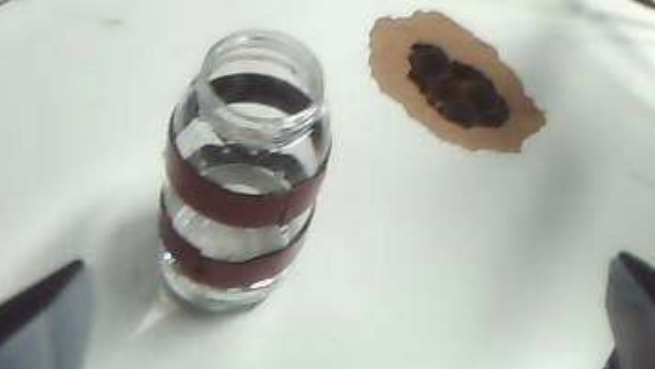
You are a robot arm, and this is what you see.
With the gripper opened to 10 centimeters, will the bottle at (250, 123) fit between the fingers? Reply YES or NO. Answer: YES.
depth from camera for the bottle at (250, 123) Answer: About 28.2 centimeters from the camera.
